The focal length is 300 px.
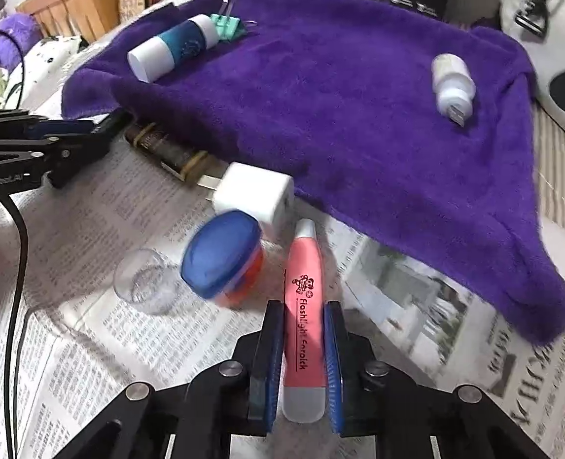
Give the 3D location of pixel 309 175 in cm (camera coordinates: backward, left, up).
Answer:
(-13.7, -1.2, 2.5)

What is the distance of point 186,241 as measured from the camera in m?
0.15

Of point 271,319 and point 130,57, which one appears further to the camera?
point 130,57

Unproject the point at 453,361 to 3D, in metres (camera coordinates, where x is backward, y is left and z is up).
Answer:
(-0.109, -0.075, -0.058)

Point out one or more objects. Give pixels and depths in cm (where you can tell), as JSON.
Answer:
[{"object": "small clear cup", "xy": [145, 282]}, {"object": "pink flashlight pen", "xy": [304, 307], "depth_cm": 11.5}, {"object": "white charger", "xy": [254, 196], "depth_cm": 12.8}, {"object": "blue-lidded jar", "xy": [222, 260], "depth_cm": 10.6}]

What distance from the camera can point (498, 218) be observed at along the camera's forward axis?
3.96 inches

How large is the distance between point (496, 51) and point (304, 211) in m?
0.22

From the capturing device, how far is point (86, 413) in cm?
10.0

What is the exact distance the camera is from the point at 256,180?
0.13 m

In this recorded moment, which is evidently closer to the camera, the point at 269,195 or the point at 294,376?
the point at 294,376

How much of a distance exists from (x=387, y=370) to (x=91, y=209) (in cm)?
18.3

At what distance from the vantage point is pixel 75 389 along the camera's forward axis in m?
0.11

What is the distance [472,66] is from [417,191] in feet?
0.61

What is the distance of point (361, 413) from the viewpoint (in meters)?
0.06

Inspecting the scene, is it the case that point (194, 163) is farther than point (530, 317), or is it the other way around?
point (194, 163)

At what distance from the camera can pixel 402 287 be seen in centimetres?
13.0

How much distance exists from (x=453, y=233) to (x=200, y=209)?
124 millimetres

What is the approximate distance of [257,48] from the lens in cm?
23.0
